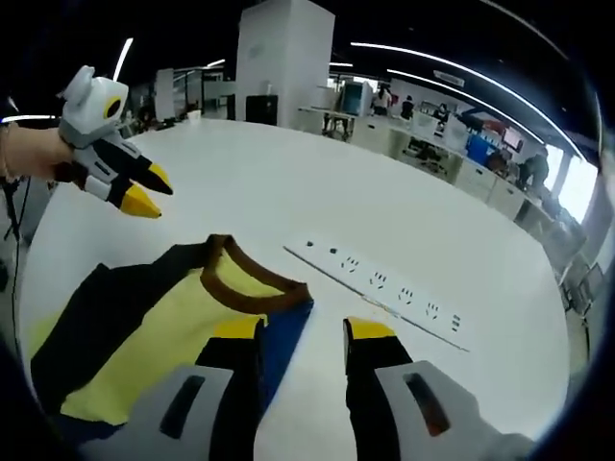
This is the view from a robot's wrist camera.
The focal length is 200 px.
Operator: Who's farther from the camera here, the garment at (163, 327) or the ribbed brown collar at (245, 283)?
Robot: ribbed brown collar
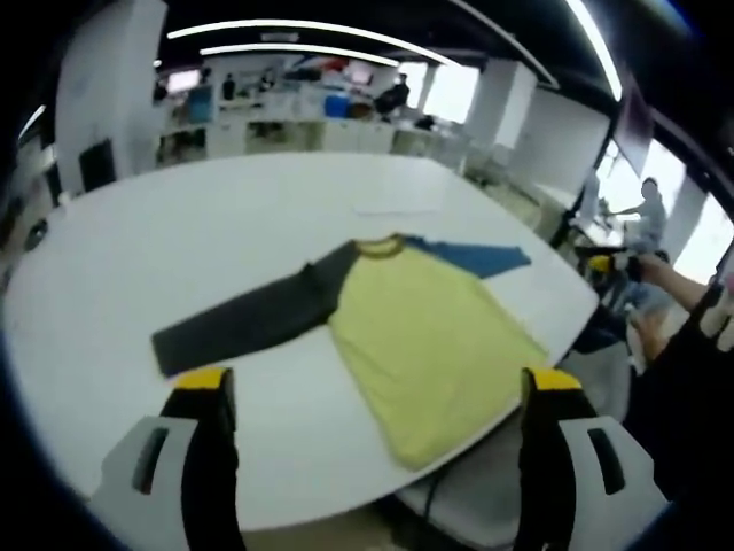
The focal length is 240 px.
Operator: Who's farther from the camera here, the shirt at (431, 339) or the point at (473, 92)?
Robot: point at (473, 92)
